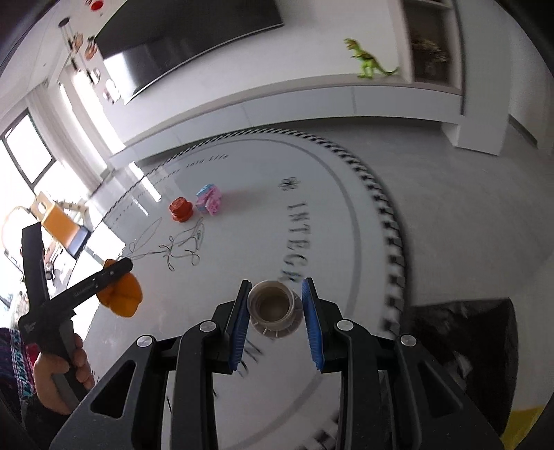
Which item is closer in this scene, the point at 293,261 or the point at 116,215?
the point at 293,261

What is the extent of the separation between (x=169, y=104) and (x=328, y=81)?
4.457 feet

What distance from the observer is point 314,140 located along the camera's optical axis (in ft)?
1.295

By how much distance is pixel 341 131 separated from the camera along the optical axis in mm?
1203

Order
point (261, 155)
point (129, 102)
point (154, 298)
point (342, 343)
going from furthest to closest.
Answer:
point (129, 102) → point (261, 155) → point (154, 298) → point (342, 343)

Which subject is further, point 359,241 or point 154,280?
point 154,280

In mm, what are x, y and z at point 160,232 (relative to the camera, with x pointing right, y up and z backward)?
(-215, 3, -351)

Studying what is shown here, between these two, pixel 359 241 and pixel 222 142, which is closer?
pixel 359 241

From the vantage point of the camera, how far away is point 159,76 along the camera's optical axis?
1127 mm

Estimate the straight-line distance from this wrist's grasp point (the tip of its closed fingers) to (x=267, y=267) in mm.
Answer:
112

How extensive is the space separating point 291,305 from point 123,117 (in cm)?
260.5

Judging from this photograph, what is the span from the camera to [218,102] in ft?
4.020

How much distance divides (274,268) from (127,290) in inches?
7.24

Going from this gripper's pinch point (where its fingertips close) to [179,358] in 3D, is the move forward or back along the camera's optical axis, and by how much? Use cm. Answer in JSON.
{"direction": "back", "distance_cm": 7.3}

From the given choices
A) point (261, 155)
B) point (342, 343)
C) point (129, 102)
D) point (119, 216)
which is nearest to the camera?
point (342, 343)

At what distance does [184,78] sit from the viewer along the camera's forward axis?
1.196m

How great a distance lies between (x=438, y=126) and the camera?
3.344 feet

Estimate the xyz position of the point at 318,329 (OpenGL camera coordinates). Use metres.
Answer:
(0.016, -0.038, -0.077)

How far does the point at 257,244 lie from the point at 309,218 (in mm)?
74

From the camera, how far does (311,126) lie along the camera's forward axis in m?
1.345

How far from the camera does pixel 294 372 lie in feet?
0.526

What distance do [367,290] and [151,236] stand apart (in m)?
0.369

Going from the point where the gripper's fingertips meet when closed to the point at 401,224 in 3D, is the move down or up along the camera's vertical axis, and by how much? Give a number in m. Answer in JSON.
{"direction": "up", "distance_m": 0.047}

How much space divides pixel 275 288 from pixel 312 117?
46.49 inches

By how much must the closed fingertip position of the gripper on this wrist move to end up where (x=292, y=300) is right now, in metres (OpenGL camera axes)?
(0.007, 0.003, 0.027)

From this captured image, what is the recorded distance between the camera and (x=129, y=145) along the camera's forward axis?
158.5 centimetres

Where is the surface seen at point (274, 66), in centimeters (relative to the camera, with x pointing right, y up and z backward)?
(-1.9, 107.6, -105.8)
